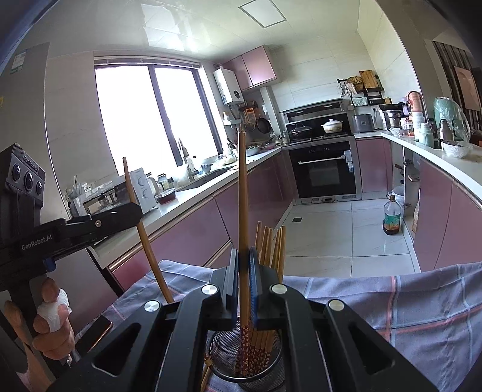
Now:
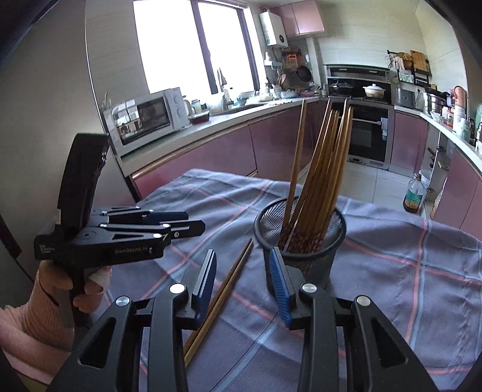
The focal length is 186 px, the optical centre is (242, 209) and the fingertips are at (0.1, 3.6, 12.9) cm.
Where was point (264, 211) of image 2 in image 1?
[212, 340]
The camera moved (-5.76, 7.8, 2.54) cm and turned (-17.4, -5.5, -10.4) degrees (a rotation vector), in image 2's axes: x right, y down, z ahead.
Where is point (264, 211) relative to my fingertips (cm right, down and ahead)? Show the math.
Same point in image 1: (212, 340)
Lens distortion: too large to triangulate
Depth ~ 19.3 cm
Right of the camera = (x - centre x) * depth / focal length = (264 - 242) * 19.3 / 186 = 2.3 cm
Down from the camera = (y - centre y) * depth / focal length = (211 - 209) * 19.3 / 186 = 0.2 cm
From the fingertips = (right, down, depth) - fingertips = (2.3, 0.2, 19.3) - (0.1, 3.6, 12.9) = (2.2, -3.4, 6.4) cm
Would closing now pinch that exact spot? no
